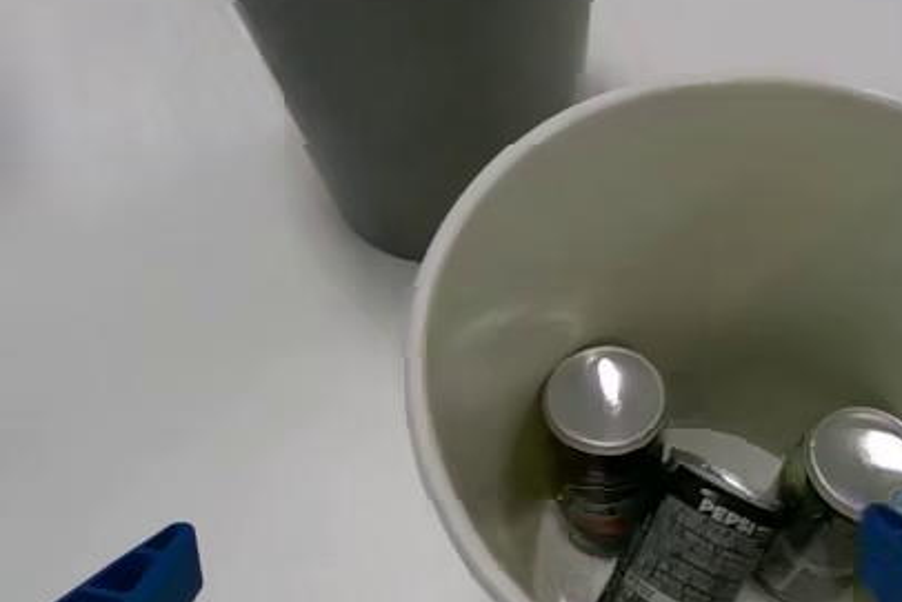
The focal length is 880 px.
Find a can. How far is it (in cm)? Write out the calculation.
Pixel: (605, 423)
Edges: (556, 450), (660, 450)
Apparent span = 660 - 556 = 104 px
Actual span: about 4.2 cm
Depth = focal length * actual span / apparent span = 880 * 4.2 / 104 = 35.5 cm
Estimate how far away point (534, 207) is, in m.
0.30
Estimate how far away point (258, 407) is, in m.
0.49
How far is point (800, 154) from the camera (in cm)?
30.9
